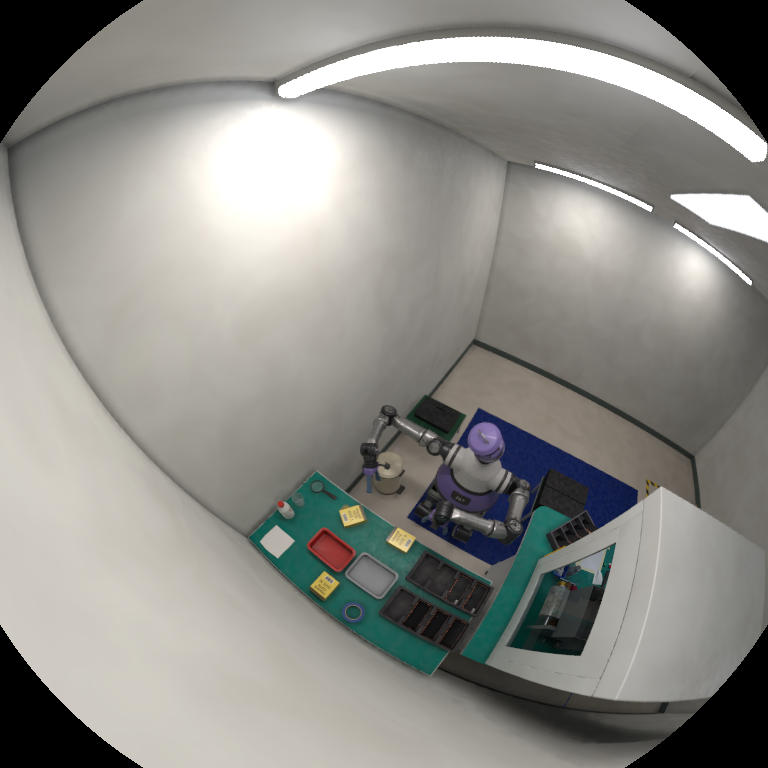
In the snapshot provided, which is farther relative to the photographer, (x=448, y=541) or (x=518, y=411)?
(x=518, y=411)

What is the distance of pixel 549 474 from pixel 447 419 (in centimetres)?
109.7

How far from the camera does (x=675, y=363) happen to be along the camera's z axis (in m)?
2.046

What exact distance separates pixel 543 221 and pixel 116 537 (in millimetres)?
3750

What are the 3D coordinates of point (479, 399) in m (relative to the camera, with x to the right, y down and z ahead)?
(1.167, 0.189, 3.197)

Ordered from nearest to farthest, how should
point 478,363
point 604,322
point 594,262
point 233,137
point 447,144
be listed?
point 233,137 < point 447,144 < point 594,262 < point 604,322 < point 478,363

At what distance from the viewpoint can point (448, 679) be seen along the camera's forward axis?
88.4 centimetres

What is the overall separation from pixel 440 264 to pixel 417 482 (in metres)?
1.895

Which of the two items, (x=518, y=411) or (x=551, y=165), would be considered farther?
(x=518, y=411)

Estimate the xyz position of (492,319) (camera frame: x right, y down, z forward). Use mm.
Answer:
(1539, -915, 3597)

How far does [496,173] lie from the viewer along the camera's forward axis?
2.054 meters

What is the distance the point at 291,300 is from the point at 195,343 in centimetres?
39.9

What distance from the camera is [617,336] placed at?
2515mm

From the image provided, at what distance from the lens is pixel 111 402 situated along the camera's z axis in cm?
49.8

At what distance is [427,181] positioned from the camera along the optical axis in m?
1.273

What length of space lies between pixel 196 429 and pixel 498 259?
3549 mm

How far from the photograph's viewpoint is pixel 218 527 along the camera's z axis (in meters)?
0.890

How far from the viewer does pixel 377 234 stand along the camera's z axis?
3.868 ft

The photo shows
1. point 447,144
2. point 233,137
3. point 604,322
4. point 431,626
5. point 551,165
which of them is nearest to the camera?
point 233,137

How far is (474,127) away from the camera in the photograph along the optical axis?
3.326 ft

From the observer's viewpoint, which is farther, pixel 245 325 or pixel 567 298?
pixel 567 298

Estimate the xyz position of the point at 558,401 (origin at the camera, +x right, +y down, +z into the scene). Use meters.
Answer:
(2.365, 0.237, 3.181)

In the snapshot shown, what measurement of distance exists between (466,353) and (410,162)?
3.056 metres
